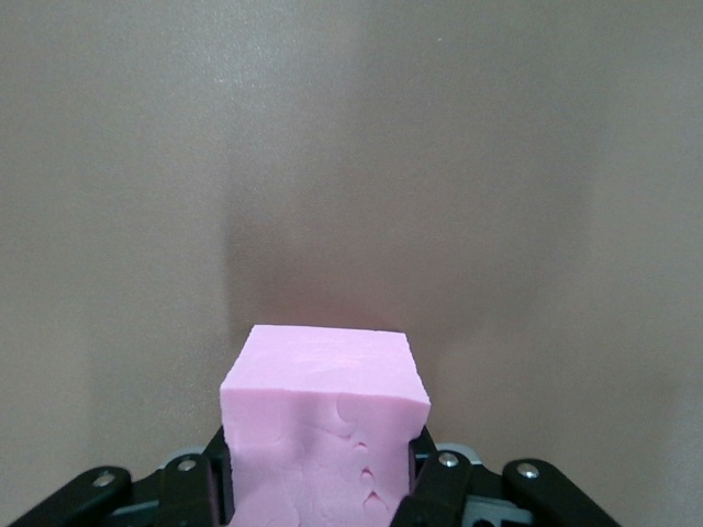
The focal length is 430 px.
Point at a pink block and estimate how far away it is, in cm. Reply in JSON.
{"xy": [325, 405], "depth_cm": 11.7}
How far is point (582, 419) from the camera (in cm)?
19.1
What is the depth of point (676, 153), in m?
0.173
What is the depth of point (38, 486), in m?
0.184
